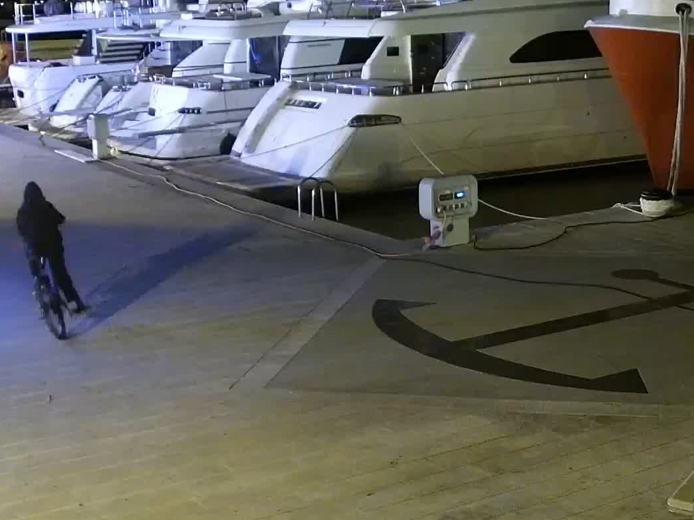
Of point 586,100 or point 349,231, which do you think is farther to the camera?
point 586,100

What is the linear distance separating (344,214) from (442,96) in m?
2.86

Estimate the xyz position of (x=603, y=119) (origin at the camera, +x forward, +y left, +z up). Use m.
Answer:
(21.59, -4.92, 2.70)

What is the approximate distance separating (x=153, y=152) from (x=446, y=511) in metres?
18.0

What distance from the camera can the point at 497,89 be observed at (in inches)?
798

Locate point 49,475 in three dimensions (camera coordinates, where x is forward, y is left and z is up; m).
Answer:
(6.48, 1.71, -1.24)

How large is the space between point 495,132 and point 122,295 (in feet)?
36.7

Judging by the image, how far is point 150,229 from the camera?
13.9 meters

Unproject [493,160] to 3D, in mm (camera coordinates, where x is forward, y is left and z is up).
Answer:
(20500, -2662, 1820)

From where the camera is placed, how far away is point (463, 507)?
593cm

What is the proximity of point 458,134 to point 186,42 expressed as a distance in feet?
42.2

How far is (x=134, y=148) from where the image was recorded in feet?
76.5

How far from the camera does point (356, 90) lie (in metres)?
19.7

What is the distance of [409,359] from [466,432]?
1556 mm

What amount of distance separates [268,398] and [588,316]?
3.15m

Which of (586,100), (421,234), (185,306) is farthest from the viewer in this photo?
(586,100)

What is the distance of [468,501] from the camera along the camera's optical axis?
6.00m

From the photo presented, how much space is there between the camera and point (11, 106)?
3608cm

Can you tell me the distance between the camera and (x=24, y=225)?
9.40 m

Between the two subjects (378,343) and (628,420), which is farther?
(378,343)

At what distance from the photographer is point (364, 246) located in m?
12.3

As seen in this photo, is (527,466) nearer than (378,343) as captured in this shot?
Yes

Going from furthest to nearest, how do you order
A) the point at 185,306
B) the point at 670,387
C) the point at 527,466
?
the point at 185,306 > the point at 670,387 > the point at 527,466
